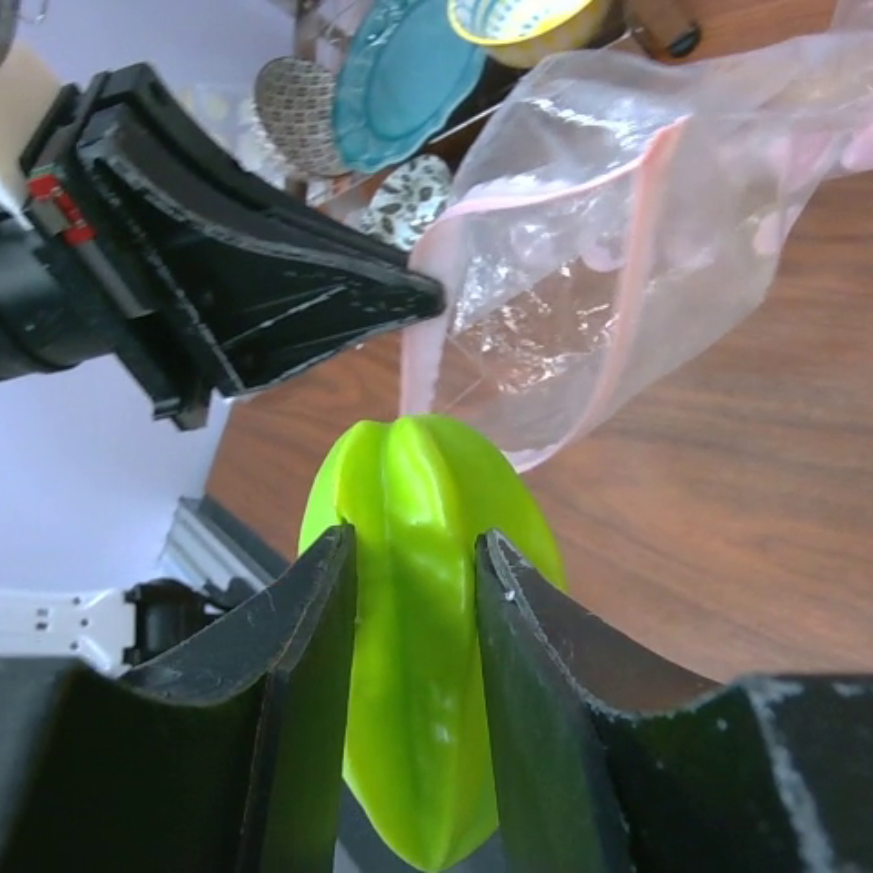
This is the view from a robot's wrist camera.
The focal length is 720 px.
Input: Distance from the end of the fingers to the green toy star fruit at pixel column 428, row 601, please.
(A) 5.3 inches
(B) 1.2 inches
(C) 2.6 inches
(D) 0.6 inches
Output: (D) 0.6 inches
